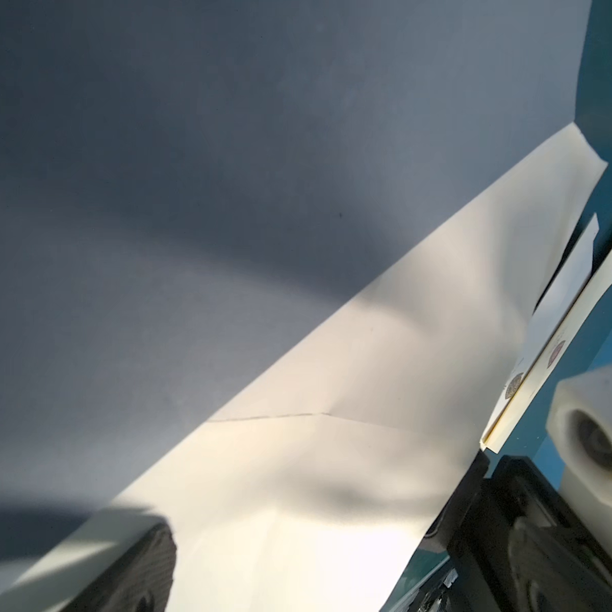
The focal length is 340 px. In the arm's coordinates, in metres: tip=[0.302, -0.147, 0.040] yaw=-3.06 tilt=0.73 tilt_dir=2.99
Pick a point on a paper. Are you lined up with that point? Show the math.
Paper: at (299, 493)
Where the gripper would land if it went straight down: (284, 450)
Gap right in the picture ≈ 0.003 m
Gap up in the picture ≈ -0.027 m
Picture right, in the arm's axes = (cos(yaw), sin(yaw)) = (cos(-3.06), sin(-3.06)) = (-0.997, -0.082)
Picture up, in the arm's axes = (-sin(yaw), cos(yaw)) = (0.082, -0.997)
Move = gap right × picture right + gap up × picture up = 0.003 × (-0.997, -0.082) + (-0.027) × (0.082, -0.997) = (-0.005, 0.027) m
Target = tip + move = (0.302, -0.147) + (-0.005, 0.027) = (0.297, -0.120) m
Length of the move = √((-0.005)² + 0.027²) = 0.027 m
Lined up (within 0.02 m)? 0.027 ≥ 0.02, so no
